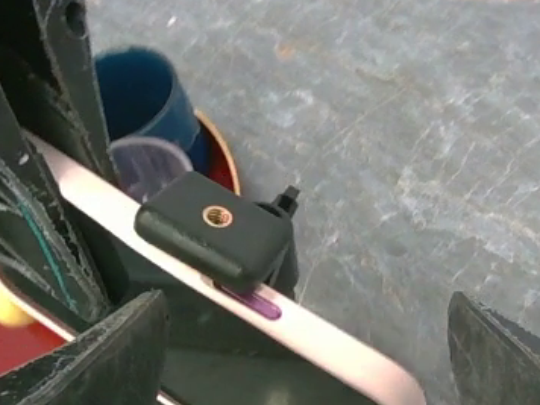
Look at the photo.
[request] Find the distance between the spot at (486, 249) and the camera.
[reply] Approximately 36.9 cm.
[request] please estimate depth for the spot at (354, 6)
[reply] Estimated at 52.7 cm.
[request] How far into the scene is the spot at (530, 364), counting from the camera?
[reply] Somewhere near 9.4 cm.
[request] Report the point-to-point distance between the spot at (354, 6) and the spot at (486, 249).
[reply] Approximately 26.5 cm.
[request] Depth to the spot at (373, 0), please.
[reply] Estimated at 52.5 cm.
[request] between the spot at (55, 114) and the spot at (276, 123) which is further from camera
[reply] The spot at (276, 123) is deeper.
